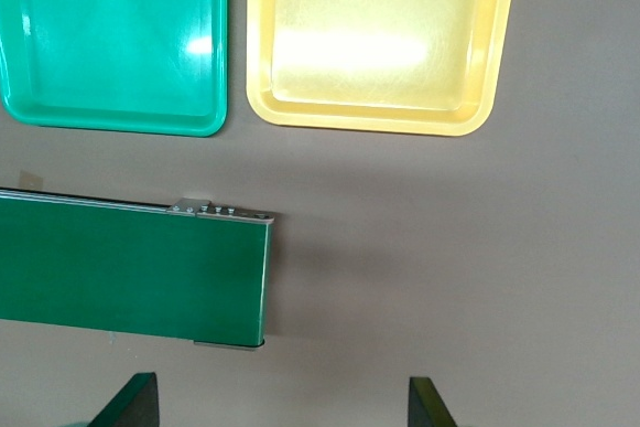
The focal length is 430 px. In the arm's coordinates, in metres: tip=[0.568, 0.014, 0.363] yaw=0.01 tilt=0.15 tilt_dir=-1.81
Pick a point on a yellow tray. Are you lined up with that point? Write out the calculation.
Yellow tray: at (390, 47)
Spot straight below the gripper: (314, 203)
Gap right in the picture ≈ 0.086 m
Gap up in the picture ≈ 0.173 m
Picture right, in the arm's axes = (cos(yaw), sin(yaw)) = (cos(0.01), sin(0.01)) = (1.000, 0.010)
Picture up, in the arm's axes = (-sin(yaw), cos(yaw)) = (-0.010, 1.000)
Move = gap right · picture right + gap up · picture up = 0.086 · (1.000, 0.010) + 0.173 · (-0.010, 1.000) = (0.084, 0.174) m
Target = tip + move = (0.568, 0.014) + (0.084, 0.174) = (0.652, 0.188) m
Distance to move = √(0.084² + 0.174²) = 0.193 m
Lined up (within 0.02 m)? 0.193 ≥ 0.02, so no
